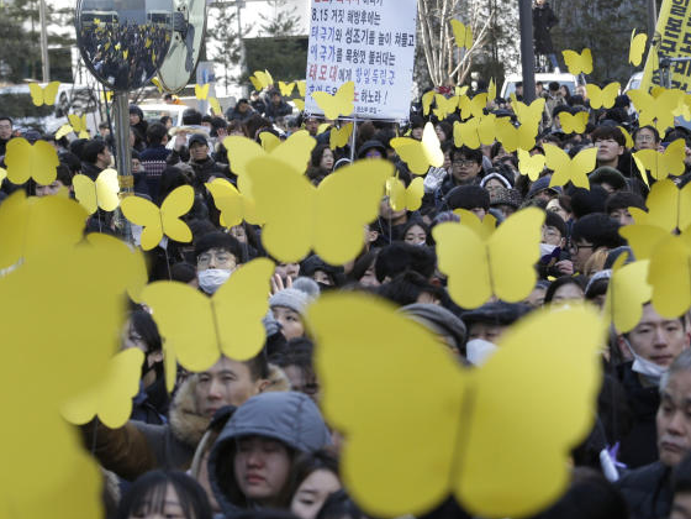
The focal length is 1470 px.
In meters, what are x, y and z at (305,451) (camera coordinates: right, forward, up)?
(-0.10, 3.70, -0.48)

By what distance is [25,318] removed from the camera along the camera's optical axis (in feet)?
6.90

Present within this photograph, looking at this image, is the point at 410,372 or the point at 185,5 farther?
the point at 185,5

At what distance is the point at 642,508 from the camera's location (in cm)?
355

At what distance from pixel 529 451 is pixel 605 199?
18.2 ft

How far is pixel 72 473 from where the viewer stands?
85.1 inches

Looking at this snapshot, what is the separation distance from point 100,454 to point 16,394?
236cm

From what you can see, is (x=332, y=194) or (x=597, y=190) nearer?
(x=332, y=194)

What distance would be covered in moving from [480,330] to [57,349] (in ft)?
10.3

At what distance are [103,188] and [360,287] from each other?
223 centimetres

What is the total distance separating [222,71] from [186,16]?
30417mm

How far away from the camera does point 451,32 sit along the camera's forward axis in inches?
1230

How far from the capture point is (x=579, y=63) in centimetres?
1283

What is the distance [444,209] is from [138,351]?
14.0 feet

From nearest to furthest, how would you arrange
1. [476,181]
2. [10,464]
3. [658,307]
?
[10,464] → [658,307] → [476,181]

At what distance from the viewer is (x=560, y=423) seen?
222 centimetres

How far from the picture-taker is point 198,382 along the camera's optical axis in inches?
174

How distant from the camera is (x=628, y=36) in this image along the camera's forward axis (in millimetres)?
33776

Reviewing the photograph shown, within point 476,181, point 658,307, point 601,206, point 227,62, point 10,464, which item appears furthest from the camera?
point 227,62

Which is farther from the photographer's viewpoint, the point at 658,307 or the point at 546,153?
the point at 546,153

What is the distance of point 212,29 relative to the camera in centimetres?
3729

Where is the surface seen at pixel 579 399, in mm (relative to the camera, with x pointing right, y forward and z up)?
(352, 2223, -211)

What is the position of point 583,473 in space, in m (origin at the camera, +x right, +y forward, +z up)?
(0.51, 3.15, -0.46)
